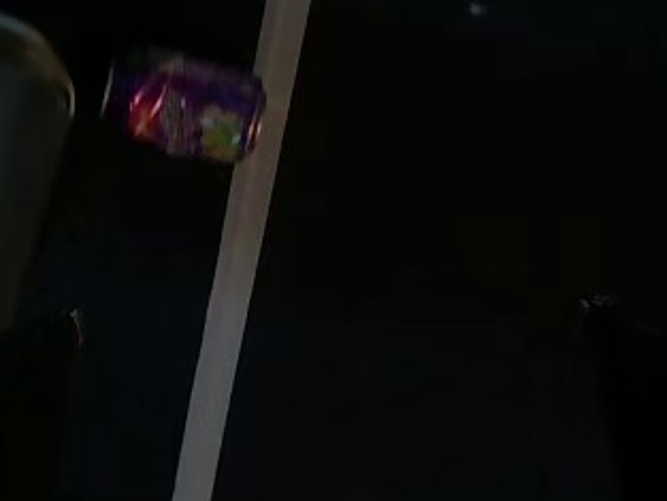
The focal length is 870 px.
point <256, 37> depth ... 20.4 in
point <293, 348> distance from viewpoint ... 23.5 in
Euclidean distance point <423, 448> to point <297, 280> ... 6.4 in
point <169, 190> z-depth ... 21.3 in
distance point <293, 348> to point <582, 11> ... 11.5 in
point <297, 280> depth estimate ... 22.8 in
